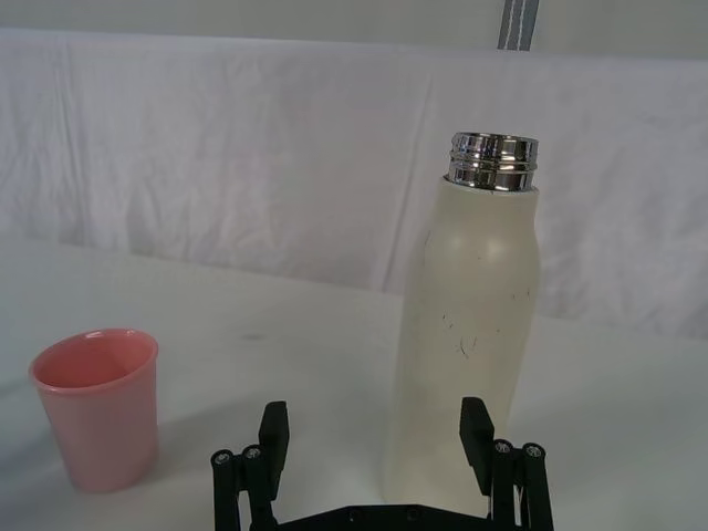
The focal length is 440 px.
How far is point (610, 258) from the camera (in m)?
0.56
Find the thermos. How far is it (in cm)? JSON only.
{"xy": [467, 337], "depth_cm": 20.5}
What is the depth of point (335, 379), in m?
0.40
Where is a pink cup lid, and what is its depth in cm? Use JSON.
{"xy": [99, 404], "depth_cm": 23.8}
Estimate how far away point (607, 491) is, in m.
0.29
